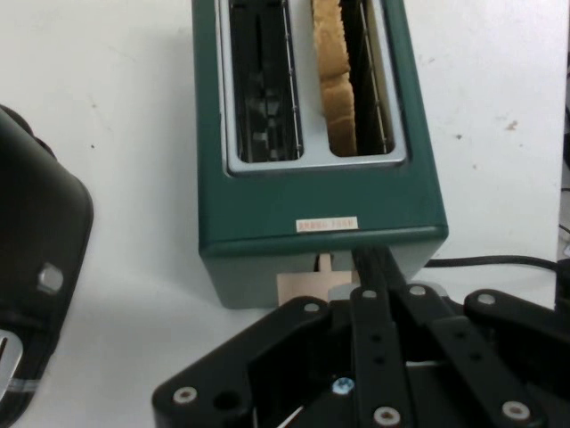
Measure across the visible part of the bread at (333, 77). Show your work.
Actual size ≈ 1.4 cm
Opposite edges: (320, 79), (348, 75)
Size in the image = sqrt((348 - 320)^2 + (79 - 75)^2) = 28 px
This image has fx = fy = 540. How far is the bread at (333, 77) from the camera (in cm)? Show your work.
Depth = focal length * actual size / size in the image = 540 * 1.4 / 28 = 27.0 cm
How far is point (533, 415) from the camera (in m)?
0.089
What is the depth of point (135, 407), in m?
0.381
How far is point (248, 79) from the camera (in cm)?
39.2
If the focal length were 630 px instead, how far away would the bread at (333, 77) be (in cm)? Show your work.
Depth = focal length * actual size / size in the image = 630 * 1.4 / 28 = 31.5 cm
